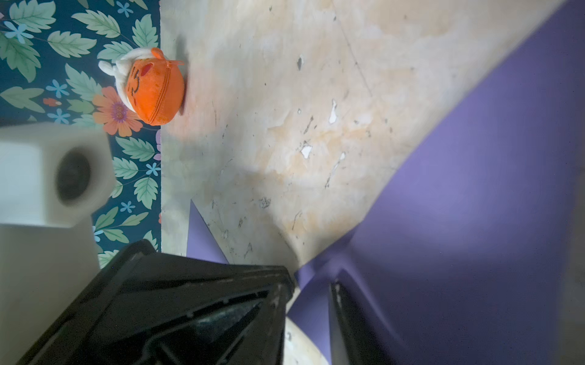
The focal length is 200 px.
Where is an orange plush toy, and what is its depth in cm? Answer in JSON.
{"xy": [149, 78], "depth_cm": 23.4}
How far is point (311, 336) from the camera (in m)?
0.101
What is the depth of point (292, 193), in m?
0.111
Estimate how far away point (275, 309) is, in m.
0.077
